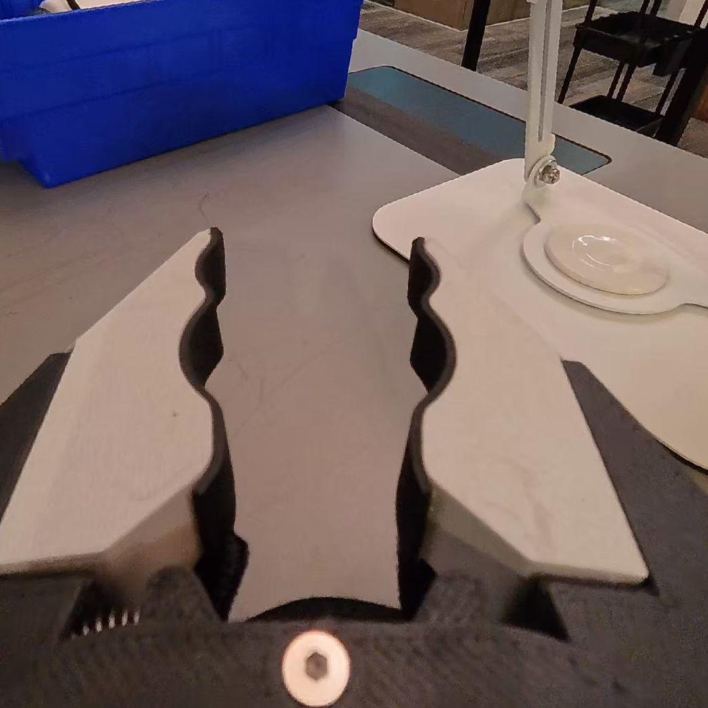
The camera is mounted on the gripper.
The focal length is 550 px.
(1) Find the distance between pixel 118,411 and the camera.
Solution: 3.2 inches
(2) How far does pixel 551,192 lie from the point of view of this shot?
Solution: 14.0 inches
(3) From the camera, how far is the white stand at 651,318?
Solution: 11.0 inches
(4) Give me the direct distance from the white stand at 651,318 to the blue bin at 171,78.
Solution: 12.4 inches
(5) So how far away from us is the blue bin at 171,78 in this picture?
Solution: 13.1 inches
(6) Okay, pixel 296,685 versus pixel 52,171: which one's closer to the camera?
Solution: pixel 296,685
(7) Looking at this photo, what's the depth of pixel 100,104?
Solution: 12.3 inches
(8) Does pixel 394,422 or pixel 609,223 sit farther from the camera?
Solution: pixel 609,223
